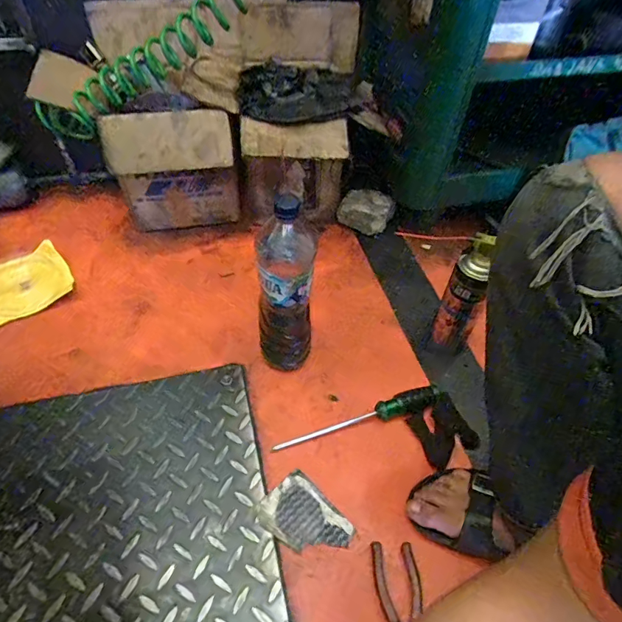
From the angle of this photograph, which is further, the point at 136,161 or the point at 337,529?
the point at 136,161

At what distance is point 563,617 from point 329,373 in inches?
20.70

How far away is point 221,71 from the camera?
0.881 m

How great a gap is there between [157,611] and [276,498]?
18.5 cm

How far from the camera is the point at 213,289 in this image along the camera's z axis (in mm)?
842

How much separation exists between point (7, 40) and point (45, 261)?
1.441 feet

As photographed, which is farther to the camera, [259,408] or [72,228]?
[72,228]

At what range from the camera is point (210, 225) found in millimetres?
983

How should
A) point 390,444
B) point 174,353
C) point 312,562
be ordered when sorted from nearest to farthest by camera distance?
point 312,562, point 390,444, point 174,353

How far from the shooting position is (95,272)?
0.861 m

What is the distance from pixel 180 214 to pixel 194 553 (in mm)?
669

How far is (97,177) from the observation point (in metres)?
1.052

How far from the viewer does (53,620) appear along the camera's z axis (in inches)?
19.62

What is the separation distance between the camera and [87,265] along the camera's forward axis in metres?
0.870

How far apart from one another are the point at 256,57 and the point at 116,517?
3.034 feet

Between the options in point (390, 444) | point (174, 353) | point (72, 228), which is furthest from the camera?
point (72, 228)

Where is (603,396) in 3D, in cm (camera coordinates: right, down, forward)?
(25.5, 7.5, 37.9)

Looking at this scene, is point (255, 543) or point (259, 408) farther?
point (259, 408)

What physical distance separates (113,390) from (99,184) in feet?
1.983

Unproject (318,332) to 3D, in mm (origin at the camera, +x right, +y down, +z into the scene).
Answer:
(13, 38, 793)

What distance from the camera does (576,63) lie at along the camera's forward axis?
755mm

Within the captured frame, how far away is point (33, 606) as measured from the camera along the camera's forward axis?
0.509 m

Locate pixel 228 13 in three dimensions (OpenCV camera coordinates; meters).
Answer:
(-0.172, -0.621, 0.907)
